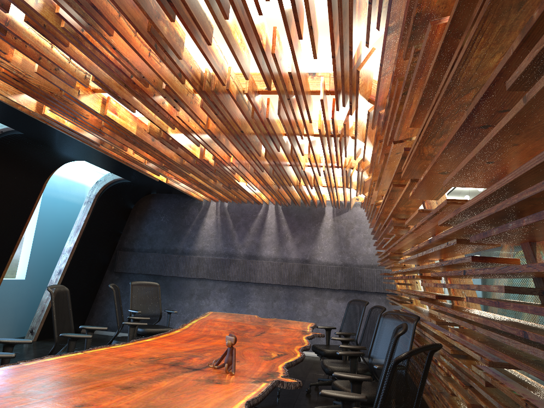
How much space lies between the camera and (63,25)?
2939 millimetres

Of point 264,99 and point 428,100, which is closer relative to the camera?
point 428,100

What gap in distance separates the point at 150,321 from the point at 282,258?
3.25m

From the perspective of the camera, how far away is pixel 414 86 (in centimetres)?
246

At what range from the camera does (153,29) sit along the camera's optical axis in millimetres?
2962

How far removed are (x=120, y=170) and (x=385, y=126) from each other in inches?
227

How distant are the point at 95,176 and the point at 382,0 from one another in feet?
34.8

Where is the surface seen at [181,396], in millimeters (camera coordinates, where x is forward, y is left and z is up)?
(2812, 494, -1037)

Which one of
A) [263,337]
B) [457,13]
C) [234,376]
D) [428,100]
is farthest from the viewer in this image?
[263,337]

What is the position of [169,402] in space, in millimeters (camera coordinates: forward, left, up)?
(2672, 534, -1015)

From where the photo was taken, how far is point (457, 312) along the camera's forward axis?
2.82 meters

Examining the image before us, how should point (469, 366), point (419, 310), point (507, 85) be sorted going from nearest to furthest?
1. point (507, 85)
2. point (469, 366)
3. point (419, 310)

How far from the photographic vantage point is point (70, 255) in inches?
370

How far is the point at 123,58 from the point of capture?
11.0 feet

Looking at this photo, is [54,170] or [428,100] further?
[54,170]

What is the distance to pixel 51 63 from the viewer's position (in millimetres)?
3694

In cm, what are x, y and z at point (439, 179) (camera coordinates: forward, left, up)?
(276, -96, 14)

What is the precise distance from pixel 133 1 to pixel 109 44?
1.48 feet

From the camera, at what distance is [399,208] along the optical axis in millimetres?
4386

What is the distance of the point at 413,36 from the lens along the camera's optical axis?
7.32 ft

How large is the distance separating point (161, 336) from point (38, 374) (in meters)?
2.03

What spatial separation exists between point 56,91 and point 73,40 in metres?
1.37

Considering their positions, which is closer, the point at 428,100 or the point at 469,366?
the point at 428,100
